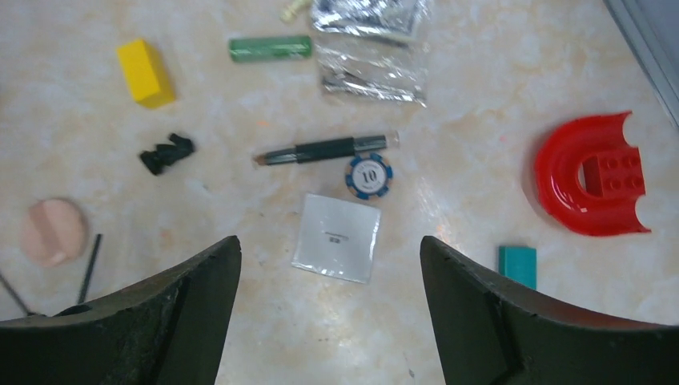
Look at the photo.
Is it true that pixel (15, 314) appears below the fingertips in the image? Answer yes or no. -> Yes.
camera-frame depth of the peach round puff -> Somewhere near 29.8 cm.
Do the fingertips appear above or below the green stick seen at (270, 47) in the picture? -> In the picture, the fingertips are below the green stick seen at (270, 47).
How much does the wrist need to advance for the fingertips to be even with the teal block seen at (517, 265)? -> 5.3 cm.
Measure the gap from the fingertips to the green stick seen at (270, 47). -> Something like 20.9 cm.
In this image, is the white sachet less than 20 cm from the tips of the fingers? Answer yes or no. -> yes
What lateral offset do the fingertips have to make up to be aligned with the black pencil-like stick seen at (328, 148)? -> Should be 0.5 cm to the left.
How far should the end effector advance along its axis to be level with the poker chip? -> Looks like 12.1 cm.
